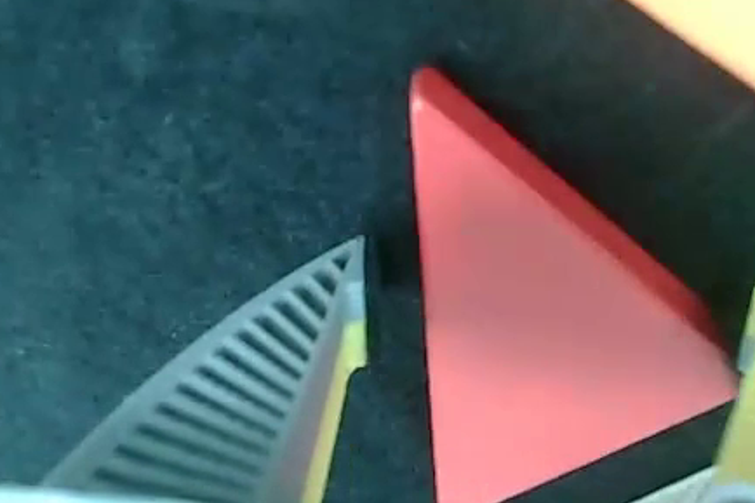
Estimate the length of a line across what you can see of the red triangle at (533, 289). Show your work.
Physical size ≈ 3.4 cm
Edge pixels: (424, 297), (676, 280)
Size in the image = √((676 - 424)² + (297 - 280)²) = 253 px
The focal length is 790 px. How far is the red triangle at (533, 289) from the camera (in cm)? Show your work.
Distance from the camera = focal length × physical size / size in the image = 790 × 3.4 / 253 = 10.6 cm
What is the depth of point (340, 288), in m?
0.107
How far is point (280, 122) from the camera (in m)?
0.104
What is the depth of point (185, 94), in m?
0.104
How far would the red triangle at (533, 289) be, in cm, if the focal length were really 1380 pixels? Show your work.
Distance from the camera = focal length × physical size / size in the image = 1380 × 3.4 / 253 = 18.5 cm
